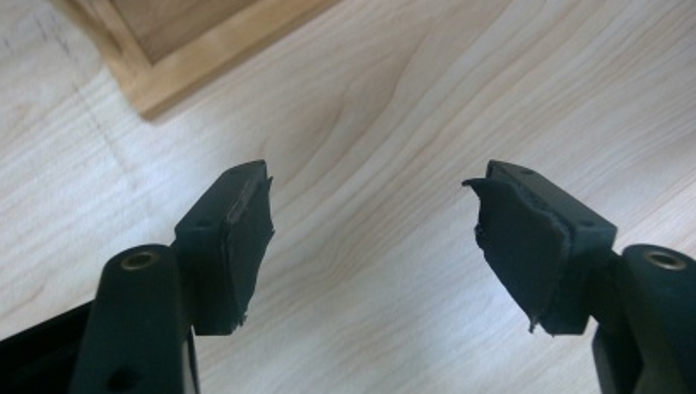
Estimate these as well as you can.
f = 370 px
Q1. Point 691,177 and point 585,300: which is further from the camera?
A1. Point 691,177

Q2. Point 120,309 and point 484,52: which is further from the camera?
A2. Point 484,52

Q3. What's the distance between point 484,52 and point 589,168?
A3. About 85 millimetres

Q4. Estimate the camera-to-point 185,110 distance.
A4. About 204 millimetres

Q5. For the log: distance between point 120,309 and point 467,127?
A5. About 182 millimetres

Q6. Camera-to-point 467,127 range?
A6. About 200 millimetres

